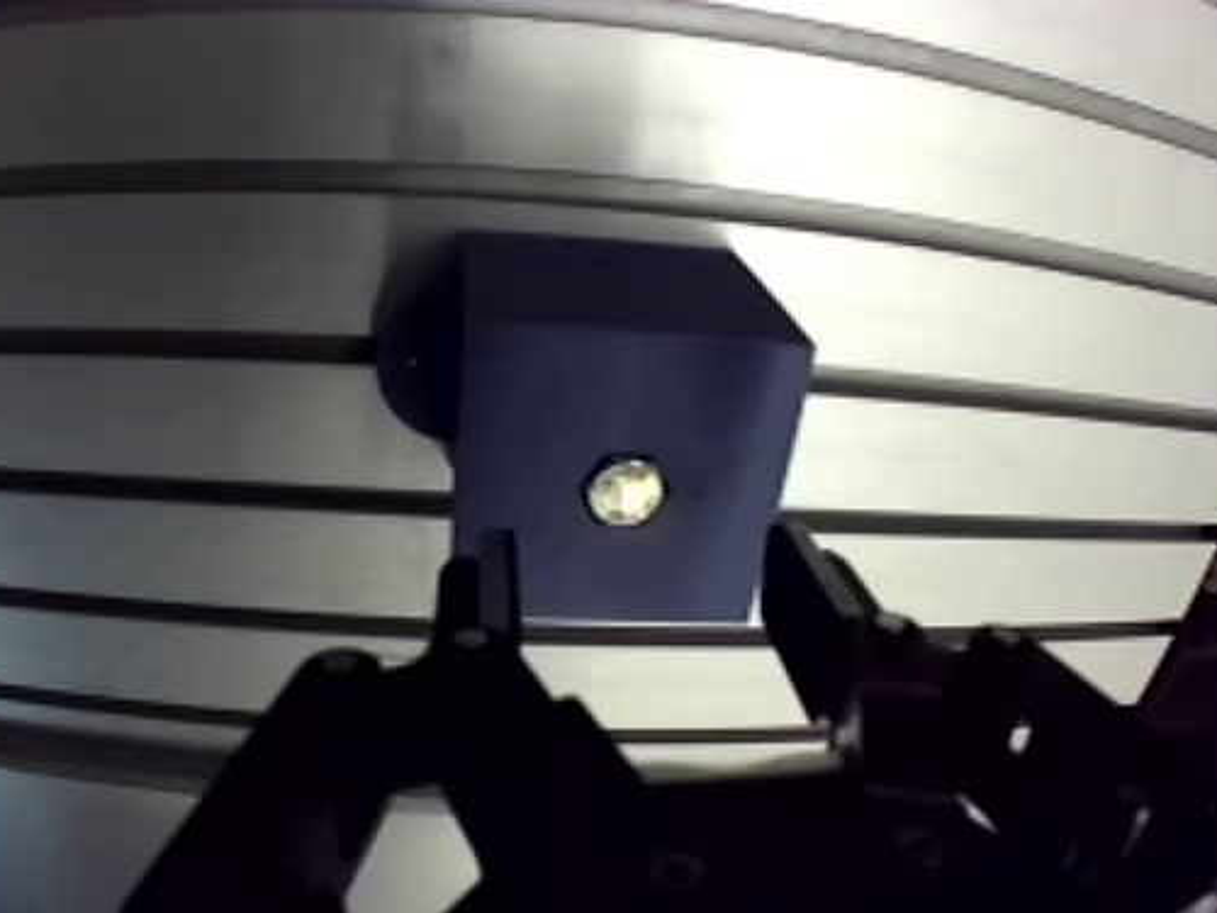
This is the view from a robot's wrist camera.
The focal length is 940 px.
Query: the bolt located at (626, 493) broader than 0.037m
Result: No
Query: From this vantage point, how far off is the bolt located at (626, 493)? In m, please. Round it.
Result: 0.20m
